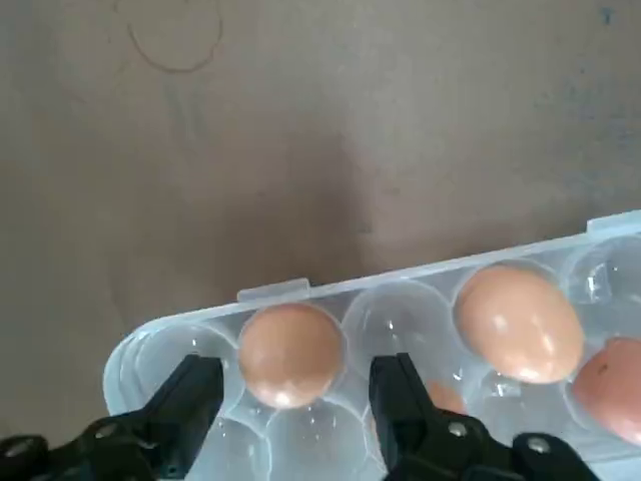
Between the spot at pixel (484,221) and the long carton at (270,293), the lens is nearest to the long carton at (270,293).
